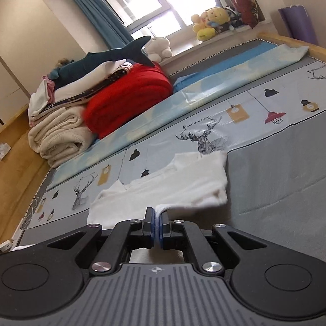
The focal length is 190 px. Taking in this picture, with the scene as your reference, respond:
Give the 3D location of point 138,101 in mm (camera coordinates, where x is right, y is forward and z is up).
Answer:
(-140, 1051, 358)

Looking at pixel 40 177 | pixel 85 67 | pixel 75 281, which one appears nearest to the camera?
pixel 75 281

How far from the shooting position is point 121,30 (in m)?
1.665

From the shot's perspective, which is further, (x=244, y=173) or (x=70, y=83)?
(x=70, y=83)

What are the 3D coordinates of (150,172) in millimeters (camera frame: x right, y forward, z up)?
(-42, 648, -31)

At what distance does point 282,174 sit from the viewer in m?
0.357

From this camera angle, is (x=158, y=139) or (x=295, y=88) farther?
(x=158, y=139)

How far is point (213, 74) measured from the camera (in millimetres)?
929

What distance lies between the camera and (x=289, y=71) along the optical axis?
0.612 meters

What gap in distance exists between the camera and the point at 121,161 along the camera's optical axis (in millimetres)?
834

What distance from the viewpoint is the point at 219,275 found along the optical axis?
5.4 centimetres

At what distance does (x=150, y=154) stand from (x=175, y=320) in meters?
0.700

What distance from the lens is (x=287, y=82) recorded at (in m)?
0.568

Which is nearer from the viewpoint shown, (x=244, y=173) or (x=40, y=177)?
(x=244, y=173)

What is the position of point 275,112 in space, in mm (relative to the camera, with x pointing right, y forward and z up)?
(356, 502, 161)

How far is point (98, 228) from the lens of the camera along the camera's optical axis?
0.085m

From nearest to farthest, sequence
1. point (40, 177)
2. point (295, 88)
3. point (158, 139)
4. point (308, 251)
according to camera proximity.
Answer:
point (308, 251), point (295, 88), point (158, 139), point (40, 177)

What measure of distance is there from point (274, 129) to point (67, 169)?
4.042 feet

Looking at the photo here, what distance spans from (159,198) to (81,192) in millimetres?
552

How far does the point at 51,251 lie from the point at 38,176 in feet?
5.199

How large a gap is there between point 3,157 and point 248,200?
155.0 centimetres

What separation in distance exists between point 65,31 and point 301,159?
179.1cm

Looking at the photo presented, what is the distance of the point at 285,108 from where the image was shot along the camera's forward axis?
0.488m
